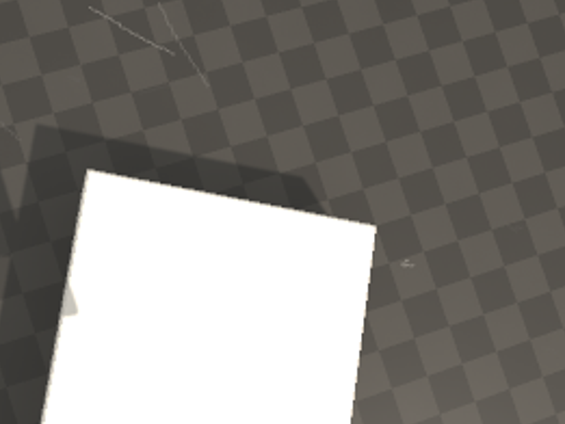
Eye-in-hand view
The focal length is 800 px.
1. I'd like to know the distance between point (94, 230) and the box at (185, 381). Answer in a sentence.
A straight line from point (94, 230) to the box at (185, 381) would be 4.9 cm long.
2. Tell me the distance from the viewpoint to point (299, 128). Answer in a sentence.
From where the picture was taken, point (299, 128) is about 26.9 cm away.
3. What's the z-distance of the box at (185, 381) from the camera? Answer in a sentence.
The estimated depth of the box at (185, 381) from the camera is 21.7 cm.
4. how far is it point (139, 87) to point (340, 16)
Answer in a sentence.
The distance separating point (139, 87) and point (340, 16) is roughly 7.4 cm.
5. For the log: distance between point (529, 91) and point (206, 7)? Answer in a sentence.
In the real scene, point (529, 91) and point (206, 7) are separated by 11.6 cm, point to point.
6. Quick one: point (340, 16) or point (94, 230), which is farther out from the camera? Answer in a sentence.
In terms of distance to the camera, between point (94, 230) and point (340, 16) the larger belongs to point (340, 16).
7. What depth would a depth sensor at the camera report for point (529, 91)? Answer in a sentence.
The image puts point (529, 91) at a depth of 29.7 cm.
